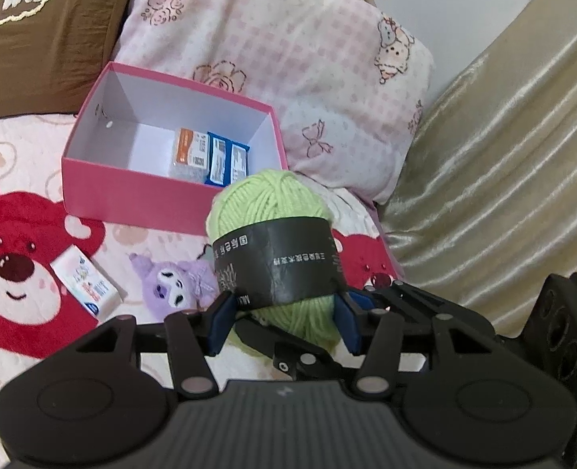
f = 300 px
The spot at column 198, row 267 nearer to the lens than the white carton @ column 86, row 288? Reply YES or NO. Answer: NO
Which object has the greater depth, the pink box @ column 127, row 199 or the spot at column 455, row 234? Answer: the spot at column 455, row 234
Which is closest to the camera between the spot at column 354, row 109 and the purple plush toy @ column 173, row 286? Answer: the purple plush toy @ column 173, row 286
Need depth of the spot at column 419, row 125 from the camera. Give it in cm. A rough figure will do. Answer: about 86 centimeters
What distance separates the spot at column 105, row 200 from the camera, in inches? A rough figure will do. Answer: about 12 inches
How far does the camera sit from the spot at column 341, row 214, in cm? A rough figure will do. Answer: about 59 centimeters
